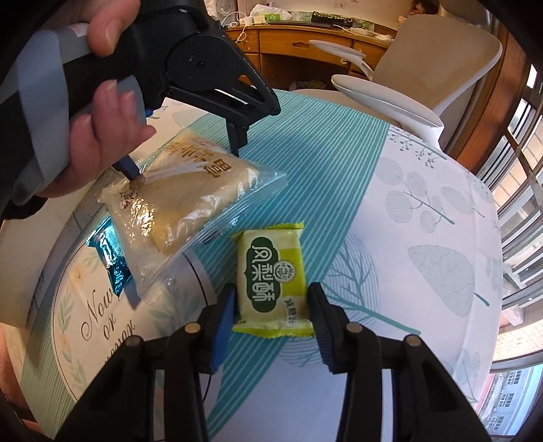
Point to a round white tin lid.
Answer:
(101,326)

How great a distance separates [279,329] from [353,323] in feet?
0.146

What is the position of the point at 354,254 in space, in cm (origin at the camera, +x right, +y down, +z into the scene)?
(5.9, 1.5, 14.0)

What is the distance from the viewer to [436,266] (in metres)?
0.131

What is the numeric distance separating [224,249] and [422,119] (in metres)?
0.388

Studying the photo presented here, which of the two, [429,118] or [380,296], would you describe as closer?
[380,296]

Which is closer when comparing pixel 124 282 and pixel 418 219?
pixel 124 282

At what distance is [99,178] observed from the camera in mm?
198

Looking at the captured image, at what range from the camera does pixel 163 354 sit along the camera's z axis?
6.5 centimetres

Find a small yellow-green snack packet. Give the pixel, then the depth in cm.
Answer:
(271, 278), 11.5 cm

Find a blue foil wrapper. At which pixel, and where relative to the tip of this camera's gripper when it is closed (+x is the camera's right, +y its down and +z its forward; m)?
(112, 261), offset (-0.119, -0.016, -0.010)

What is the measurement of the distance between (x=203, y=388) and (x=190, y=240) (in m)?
0.095

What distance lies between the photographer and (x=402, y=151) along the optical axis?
199mm

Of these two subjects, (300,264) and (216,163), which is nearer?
(300,264)

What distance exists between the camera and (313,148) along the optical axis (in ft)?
0.645

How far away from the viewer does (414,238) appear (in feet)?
0.473

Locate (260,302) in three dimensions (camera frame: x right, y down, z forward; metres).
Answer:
(-0.007, 0.037, 0.109)

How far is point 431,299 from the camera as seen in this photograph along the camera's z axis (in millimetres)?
118

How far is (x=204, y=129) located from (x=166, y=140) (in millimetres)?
52

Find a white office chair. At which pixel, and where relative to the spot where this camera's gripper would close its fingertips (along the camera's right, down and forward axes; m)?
(407, 88), offset (0.403, -0.471, 0.277)

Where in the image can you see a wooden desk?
(305, 37)

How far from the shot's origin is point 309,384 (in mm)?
100
